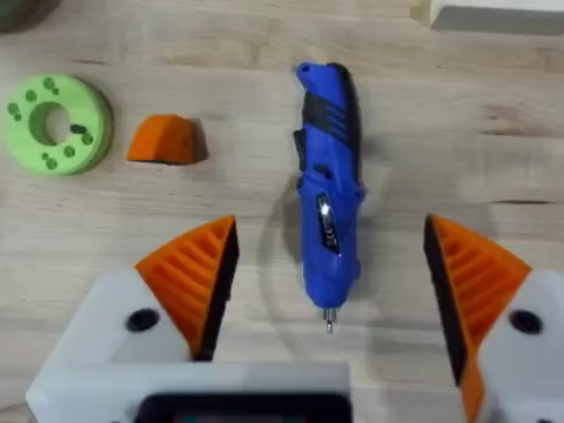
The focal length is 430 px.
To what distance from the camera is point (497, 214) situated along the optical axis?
0.37 metres

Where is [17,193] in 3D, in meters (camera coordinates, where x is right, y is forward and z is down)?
(-0.241, 0.418, -0.017)

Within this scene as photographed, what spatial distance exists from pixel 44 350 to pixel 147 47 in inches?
11.68

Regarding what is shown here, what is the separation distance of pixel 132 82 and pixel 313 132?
0.571ft

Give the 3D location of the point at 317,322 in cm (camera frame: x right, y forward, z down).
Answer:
(3.3, 39.4, 10.2)

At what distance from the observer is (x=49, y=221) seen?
0.42 meters

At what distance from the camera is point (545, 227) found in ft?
1.19

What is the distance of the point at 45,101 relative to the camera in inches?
15.25

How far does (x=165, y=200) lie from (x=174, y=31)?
0.15 meters

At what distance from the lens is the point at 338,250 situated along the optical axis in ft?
1.12

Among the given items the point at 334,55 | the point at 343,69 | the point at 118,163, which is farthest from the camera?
the point at 118,163

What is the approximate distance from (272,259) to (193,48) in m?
0.20

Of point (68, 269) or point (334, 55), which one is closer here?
point (334, 55)

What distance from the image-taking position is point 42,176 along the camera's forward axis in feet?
1.36

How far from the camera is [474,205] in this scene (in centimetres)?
36.9

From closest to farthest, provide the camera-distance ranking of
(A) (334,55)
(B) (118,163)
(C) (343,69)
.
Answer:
1. (C) (343,69)
2. (A) (334,55)
3. (B) (118,163)

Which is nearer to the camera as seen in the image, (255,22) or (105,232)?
(255,22)

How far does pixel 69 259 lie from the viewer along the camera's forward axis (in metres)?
0.42

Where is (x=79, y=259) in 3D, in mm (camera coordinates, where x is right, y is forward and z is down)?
(-185, 416, 44)

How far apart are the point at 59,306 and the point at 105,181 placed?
4.91 inches

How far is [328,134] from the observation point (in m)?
0.34

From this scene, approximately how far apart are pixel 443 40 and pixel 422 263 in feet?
0.65

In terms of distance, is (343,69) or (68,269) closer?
(343,69)
